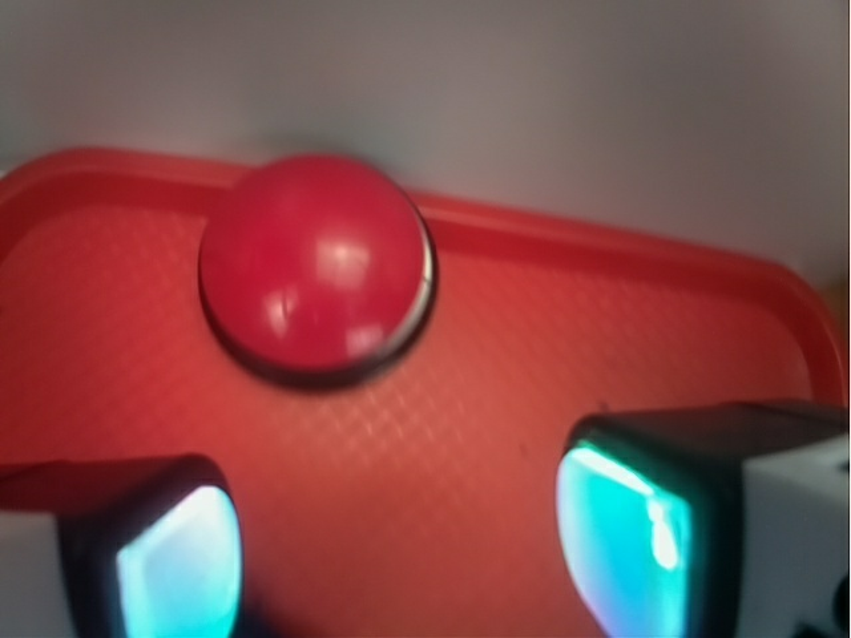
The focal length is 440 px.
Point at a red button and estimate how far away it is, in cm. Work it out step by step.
Pixel: (309, 318)
Edge pixels: (200, 269), (432, 269)
Size in the image = 432 - 200 = 232 px
Actual size ~ 7.3 cm
Depth = focal length * actual size / size in the image = 440 * 7.3 / 232 = 13.8 cm
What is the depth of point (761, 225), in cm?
18.2
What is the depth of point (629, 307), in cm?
19.5
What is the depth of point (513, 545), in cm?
15.8
